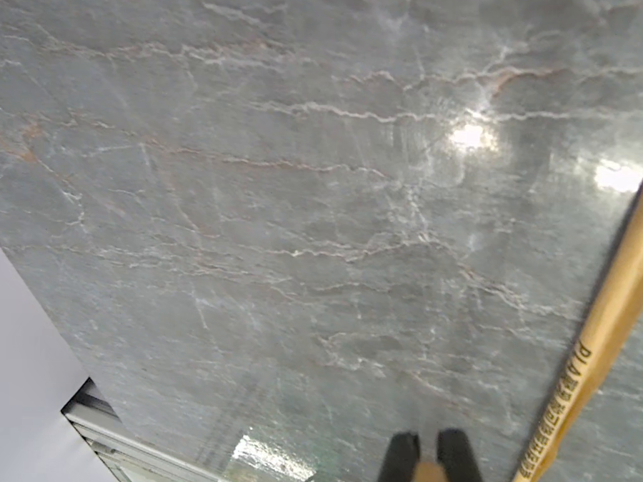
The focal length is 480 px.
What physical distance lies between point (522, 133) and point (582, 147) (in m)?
0.013

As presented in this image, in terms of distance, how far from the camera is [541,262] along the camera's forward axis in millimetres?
123

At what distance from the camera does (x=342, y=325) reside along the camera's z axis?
0.187 metres

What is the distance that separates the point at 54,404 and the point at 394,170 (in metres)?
0.417

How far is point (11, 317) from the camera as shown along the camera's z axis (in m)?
0.381

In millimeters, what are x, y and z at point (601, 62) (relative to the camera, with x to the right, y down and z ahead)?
(54, -32, 81)

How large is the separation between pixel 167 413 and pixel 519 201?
303mm

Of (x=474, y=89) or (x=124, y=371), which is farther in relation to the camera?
(x=124, y=371)

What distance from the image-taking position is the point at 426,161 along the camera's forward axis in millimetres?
117

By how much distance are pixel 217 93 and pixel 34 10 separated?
55 millimetres

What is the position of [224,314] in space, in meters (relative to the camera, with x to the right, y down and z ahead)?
(-0.038, 0.028, 0.222)

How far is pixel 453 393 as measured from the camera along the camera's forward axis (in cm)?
18.6

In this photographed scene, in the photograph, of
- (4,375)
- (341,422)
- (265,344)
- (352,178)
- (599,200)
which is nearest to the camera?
(599,200)

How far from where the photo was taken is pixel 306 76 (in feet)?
0.384

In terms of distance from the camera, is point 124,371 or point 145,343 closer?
point 145,343

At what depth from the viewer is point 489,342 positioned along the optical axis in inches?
6.12

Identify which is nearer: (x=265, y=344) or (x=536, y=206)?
(x=536, y=206)

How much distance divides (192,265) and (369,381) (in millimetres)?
84

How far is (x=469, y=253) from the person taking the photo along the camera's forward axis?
132mm

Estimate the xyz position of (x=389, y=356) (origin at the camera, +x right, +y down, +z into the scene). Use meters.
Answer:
(0.028, 0.041, 0.189)

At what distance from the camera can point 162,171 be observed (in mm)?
170

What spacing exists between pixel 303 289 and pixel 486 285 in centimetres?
7.0

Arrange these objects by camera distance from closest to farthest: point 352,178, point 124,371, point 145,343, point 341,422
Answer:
1. point 352,178
2. point 341,422
3. point 145,343
4. point 124,371
